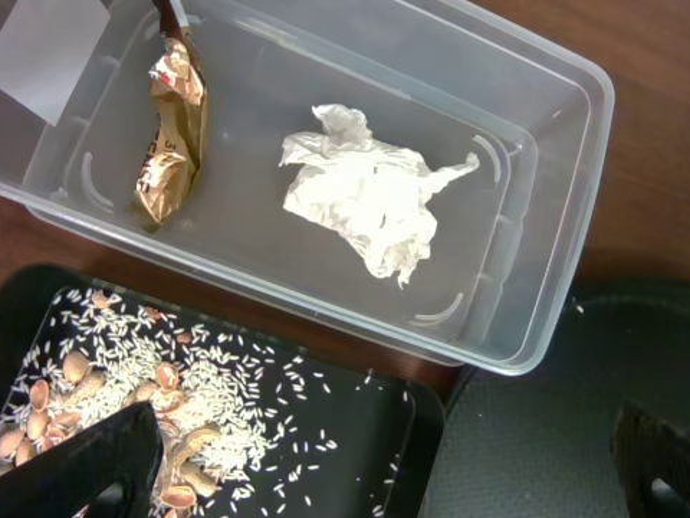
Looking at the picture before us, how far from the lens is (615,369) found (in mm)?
343

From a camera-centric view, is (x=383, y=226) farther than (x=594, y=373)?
No

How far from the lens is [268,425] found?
31.9 centimetres

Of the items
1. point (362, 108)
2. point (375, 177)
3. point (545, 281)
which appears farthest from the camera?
point (362, 108)

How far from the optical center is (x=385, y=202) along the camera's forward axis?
0.297 meters

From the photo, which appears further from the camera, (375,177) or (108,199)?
(108,199)

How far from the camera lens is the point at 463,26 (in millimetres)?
269

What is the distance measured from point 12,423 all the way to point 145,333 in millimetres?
92

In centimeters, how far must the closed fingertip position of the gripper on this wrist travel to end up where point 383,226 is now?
21.2

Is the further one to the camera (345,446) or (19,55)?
(345,446)

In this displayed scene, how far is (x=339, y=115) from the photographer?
0.330 meters

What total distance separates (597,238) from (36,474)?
383 mm

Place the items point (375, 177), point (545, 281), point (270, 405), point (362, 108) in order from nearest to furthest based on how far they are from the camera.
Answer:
point (545, 281) < point (375, 177) < point (270, 405) < point (362, 108)

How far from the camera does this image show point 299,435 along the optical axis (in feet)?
1.049

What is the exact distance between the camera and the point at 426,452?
0.315 m

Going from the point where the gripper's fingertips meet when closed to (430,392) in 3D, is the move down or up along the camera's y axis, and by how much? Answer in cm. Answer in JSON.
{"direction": "down", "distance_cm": 5.9}

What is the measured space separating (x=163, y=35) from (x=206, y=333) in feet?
0.646

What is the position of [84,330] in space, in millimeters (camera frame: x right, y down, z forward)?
(-168, 46, 318)

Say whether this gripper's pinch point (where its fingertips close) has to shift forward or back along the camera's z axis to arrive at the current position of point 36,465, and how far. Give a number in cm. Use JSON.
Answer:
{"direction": "back", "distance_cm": 2.3}

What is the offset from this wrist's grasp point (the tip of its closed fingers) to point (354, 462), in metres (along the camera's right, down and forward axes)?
(-0.002, 0.106, 0.226)

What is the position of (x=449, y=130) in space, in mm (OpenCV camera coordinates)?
(80, -99, 353)

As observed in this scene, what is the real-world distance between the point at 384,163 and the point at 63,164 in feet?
0.701

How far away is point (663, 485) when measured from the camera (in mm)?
75

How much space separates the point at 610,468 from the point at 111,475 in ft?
1.209

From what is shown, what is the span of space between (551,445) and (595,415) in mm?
43

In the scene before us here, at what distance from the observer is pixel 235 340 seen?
0.325 m

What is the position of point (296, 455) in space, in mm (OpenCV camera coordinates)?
(-32, 132, 318)
